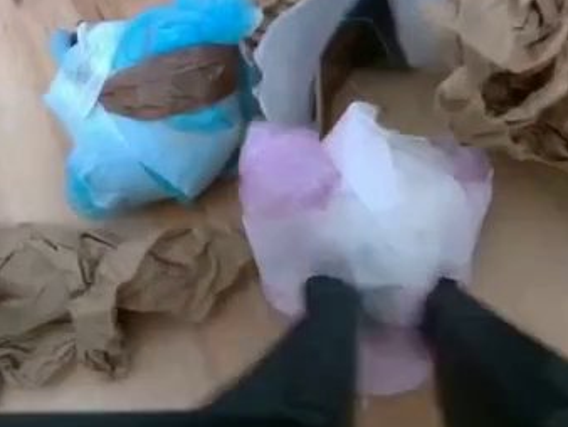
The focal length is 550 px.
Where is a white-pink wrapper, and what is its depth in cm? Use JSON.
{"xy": [372, 209], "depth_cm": 10.3}
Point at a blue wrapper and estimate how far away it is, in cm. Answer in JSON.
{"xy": [145, 106], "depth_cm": 12.0}
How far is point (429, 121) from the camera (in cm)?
13.4
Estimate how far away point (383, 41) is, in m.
0.13
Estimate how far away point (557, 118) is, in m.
0.10
